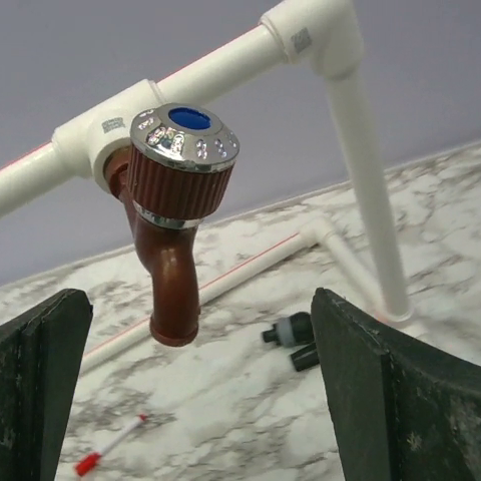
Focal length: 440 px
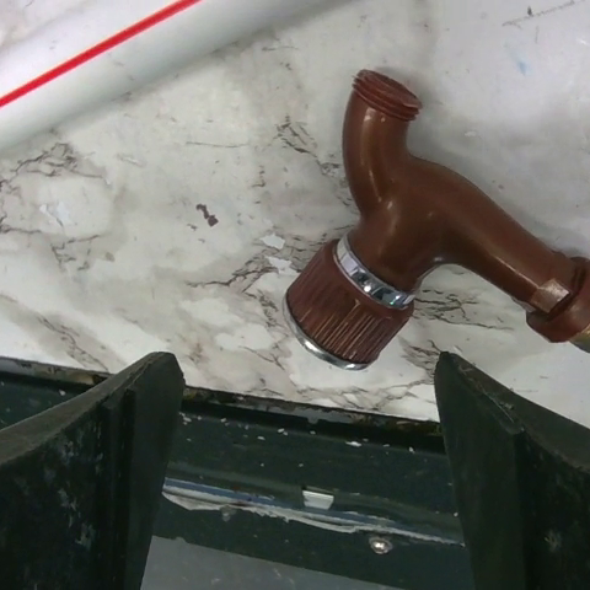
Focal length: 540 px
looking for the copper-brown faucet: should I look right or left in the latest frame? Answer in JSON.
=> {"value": "right"}
